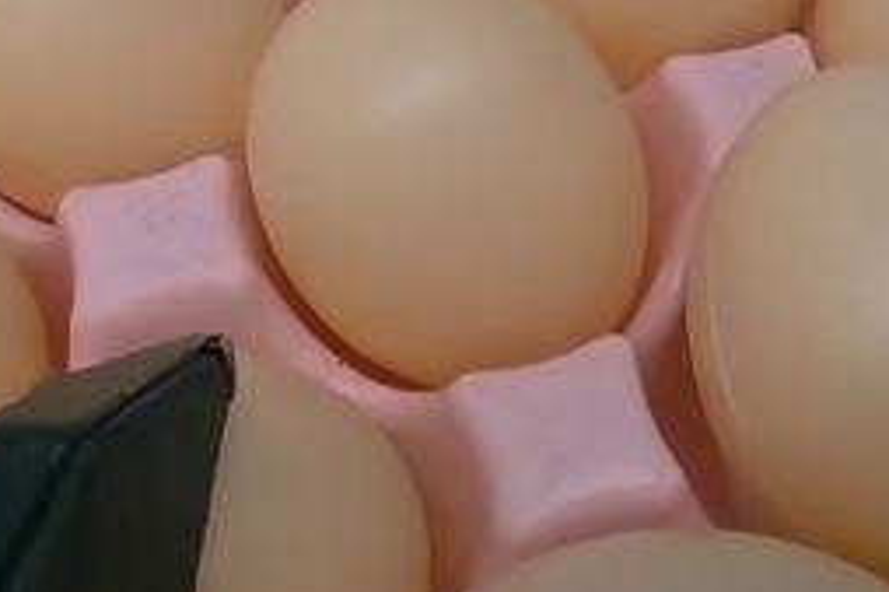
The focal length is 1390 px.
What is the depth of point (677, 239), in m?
0.140
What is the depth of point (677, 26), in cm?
14.8
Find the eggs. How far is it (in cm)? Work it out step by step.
Position in the image: (442, 169)
Edges: (268, 231), (620, 103)
Size in the image = √((620 − 268)² + (231 − 103)²) = 375 px
Actual size ≈ 3.6 cm
Distance from the camera = focal length × actual size ÷ size in the image = 1390 × 3.6 ÷ 375 = 13.3 cm
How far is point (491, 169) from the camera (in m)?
0.124
